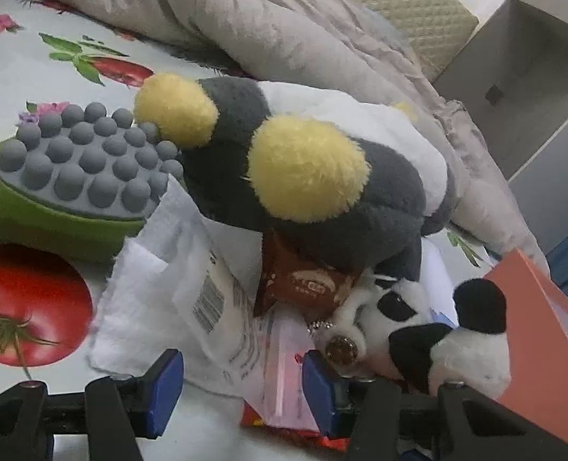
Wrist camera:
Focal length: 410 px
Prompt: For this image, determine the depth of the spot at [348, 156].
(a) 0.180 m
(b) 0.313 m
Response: a

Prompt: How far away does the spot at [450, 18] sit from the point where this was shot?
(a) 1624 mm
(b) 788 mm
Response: a

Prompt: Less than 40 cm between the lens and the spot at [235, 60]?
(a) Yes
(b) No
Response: b

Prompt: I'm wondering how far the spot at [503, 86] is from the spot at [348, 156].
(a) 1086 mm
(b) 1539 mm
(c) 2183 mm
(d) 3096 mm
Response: c

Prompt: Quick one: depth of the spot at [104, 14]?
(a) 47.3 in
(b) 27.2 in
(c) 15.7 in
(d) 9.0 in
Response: c

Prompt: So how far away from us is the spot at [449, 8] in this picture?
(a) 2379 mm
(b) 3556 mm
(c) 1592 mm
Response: c

